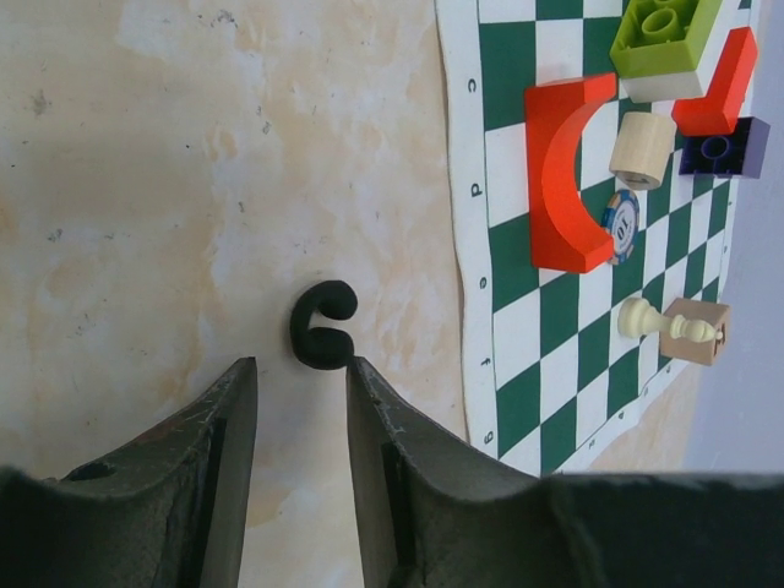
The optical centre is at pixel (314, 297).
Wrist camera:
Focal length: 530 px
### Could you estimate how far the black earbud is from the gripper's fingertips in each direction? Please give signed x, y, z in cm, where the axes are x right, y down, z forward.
(0.7, -0.6, 1.2)

